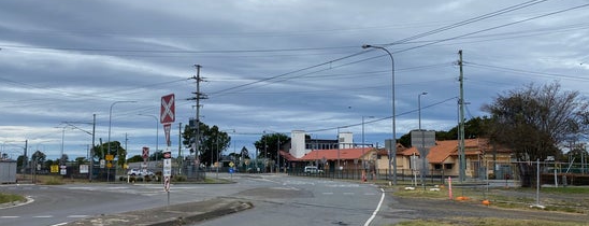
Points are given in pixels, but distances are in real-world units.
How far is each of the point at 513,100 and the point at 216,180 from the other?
33877 millimetres

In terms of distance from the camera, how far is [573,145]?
41.5 meters

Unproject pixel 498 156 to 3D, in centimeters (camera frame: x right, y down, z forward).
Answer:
(2534, 543, 7602)

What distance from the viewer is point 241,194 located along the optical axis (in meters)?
32.8

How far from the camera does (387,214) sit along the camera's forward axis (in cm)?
2083

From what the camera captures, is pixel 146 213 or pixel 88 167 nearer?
pixel 146 213

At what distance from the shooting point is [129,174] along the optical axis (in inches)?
2496

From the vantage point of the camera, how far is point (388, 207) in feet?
80.6

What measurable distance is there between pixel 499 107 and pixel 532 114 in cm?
239

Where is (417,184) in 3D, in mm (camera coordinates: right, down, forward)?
(10091, 5874, 49855)

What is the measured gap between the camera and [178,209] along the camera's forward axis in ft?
66.8

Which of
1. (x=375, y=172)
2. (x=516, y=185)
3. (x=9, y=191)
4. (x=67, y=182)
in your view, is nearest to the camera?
(x=9, y=191)

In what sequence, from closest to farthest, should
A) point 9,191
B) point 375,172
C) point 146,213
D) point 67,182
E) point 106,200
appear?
1. point 146,213
2. point 106,200
3. point 9,191
4. point 67,182
5. point 375,172

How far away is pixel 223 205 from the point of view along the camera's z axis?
2303 cm

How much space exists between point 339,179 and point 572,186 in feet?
107

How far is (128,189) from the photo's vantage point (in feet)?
128

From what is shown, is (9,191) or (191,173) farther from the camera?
(191,173)

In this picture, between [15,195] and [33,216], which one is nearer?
[33,216]

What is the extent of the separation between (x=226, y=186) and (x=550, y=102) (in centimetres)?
2361

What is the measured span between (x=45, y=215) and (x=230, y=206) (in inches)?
260

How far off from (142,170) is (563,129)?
5086 centimetres

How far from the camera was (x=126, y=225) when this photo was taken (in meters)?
14.9

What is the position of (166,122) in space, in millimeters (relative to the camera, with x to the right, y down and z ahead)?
(-3846, 274, 17859)
